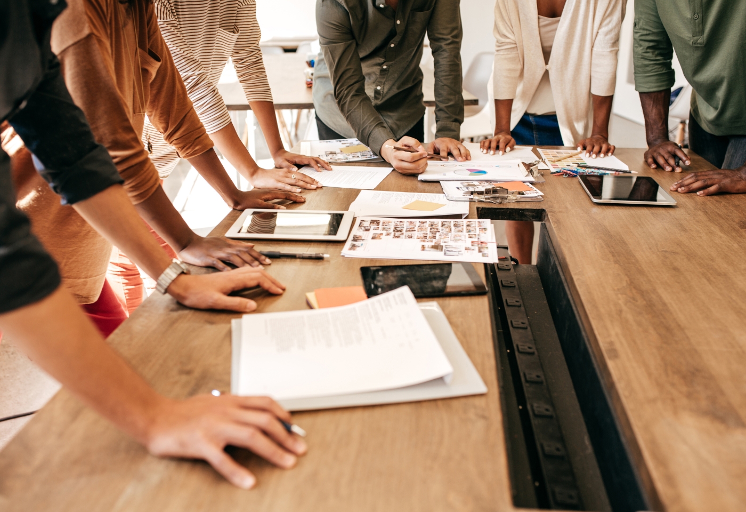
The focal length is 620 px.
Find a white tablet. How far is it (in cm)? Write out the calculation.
Location: (292, 224)
Endpoints: (231, 226), (350, 224)
Apparent size = sqrt((350 - 231)^2 + (226 - 224)^2) = 119 px
Physical size ≈ 22.8 cm
Distance = focal length * physical size / apparent size = 620 * 22.8 / 119 = 118.8 cm
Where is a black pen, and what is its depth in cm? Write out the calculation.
Location: (294, 254)
Endpoints: (259, 253), (328, 257)
Apparent size = sqrt((328 - 259)^2 + (257 - 253)^2) = 69 px
Physical size ≈ 11.9 cm
Distance = focal length * physical size / apparent size = 620 * 11.9 / 69 = 106.9 cm
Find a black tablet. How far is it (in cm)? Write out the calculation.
Location: (424, 279)
Endpoints: (363, 278), (481, 280)
Apparent size = sqrt((481 - 363)^2 + (280 - 278)^2) = 118 px
Physical size ≈ 18.4 cm
Distance = focal length * physical size / apparent size = 620 * 18.4 / 118 = 96.7 cm
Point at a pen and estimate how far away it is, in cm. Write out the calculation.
Location: (284, 423)
Endpoints: (210, 391), (307, 434)
Apparent size = sqrt((307 - 210)^2 + (434 - 391)^2) = 106 px
Physical size ≈ 11.7 cm
Distance = focal length * physical size / apparent size = 620 * 11.7 / 106 = 68.4 cm
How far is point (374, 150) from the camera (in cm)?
164.2
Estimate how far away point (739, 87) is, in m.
1.488
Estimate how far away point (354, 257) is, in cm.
106.1
